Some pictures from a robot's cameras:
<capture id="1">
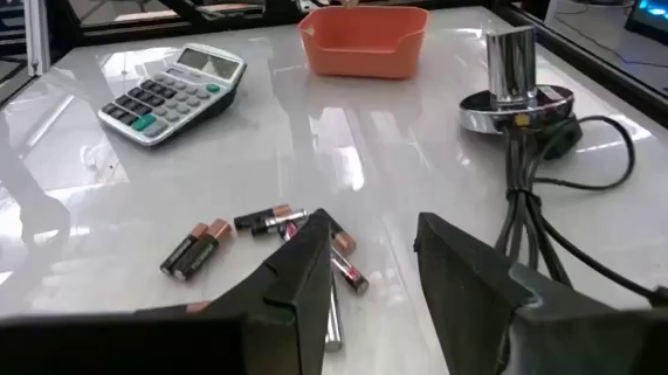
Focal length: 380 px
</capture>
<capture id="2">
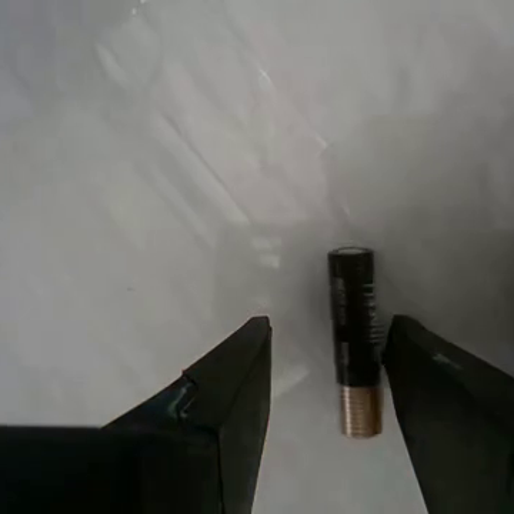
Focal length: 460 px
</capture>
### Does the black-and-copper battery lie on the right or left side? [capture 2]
Right.

